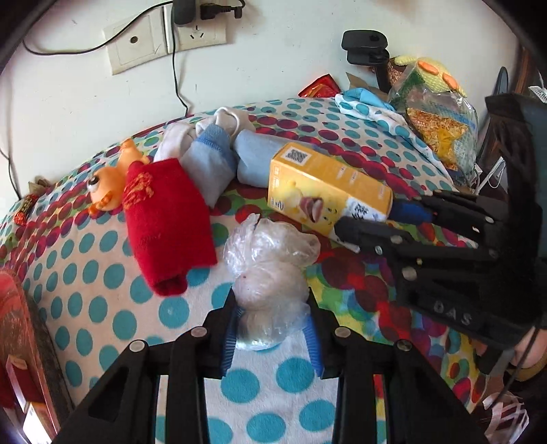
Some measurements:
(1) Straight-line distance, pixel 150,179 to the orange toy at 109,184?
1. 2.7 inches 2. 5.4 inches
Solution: 1
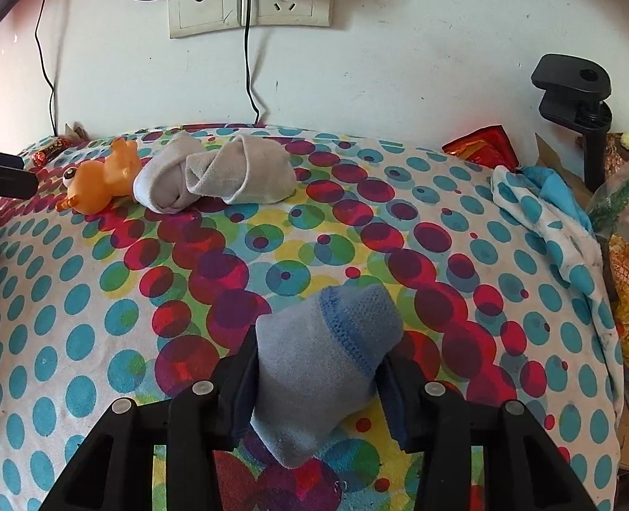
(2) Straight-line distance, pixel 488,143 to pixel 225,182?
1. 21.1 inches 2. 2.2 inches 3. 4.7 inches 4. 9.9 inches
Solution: 4
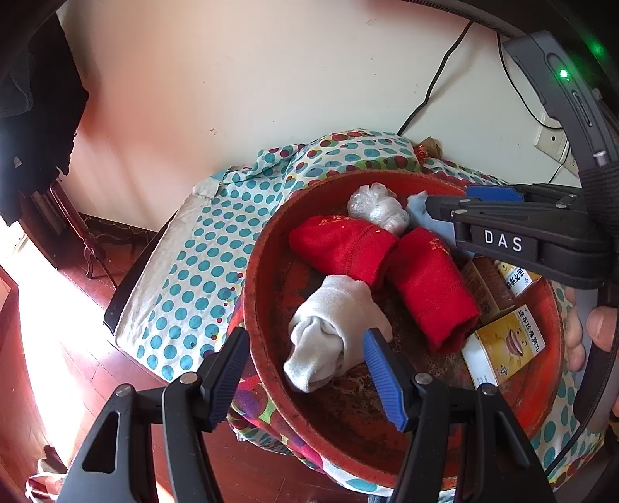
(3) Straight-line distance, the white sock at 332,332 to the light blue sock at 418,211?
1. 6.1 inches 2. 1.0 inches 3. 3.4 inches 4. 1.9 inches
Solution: 1
